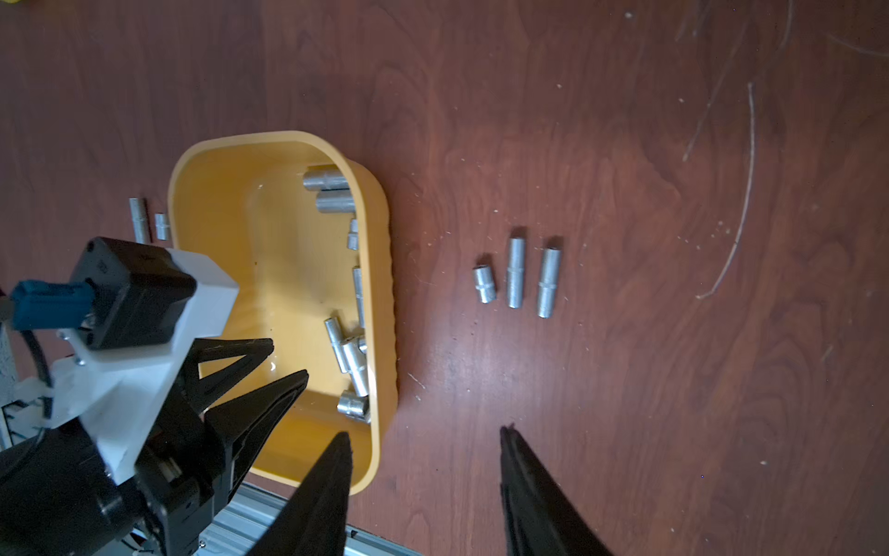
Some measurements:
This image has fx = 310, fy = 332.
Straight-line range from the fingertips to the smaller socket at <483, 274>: 142 mm.
